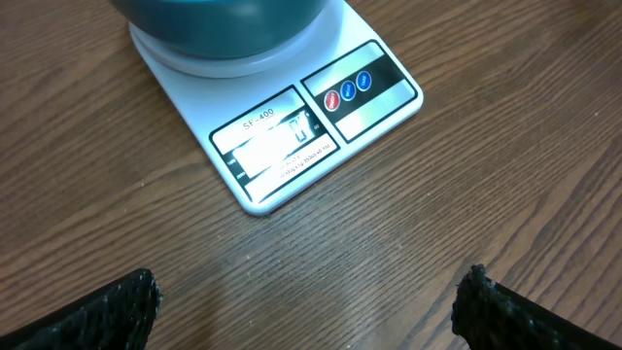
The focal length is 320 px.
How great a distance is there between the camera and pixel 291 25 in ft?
0.59

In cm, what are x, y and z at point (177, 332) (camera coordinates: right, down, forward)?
(-7.9, 9.1, 18.2)

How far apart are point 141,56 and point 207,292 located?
0.609 feet

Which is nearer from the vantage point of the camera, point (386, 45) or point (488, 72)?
point (386, 45)

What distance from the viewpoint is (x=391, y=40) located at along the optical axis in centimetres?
26.0

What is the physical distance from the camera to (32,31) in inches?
9.76

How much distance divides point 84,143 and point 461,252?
0.27 metres

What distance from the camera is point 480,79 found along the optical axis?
0.25 m

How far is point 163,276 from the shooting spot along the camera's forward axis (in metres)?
0.19

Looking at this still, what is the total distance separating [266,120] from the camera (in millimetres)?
208

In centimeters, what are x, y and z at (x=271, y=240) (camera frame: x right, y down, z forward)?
(-2.6, 4.1, 20.2)

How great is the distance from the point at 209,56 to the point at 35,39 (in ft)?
0.55

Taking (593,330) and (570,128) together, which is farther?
(570,128)

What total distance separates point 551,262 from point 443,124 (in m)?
0.12

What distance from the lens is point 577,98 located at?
24.9 centimetres

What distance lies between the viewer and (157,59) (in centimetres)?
21.7

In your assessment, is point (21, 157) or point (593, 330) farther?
point (21, 157)
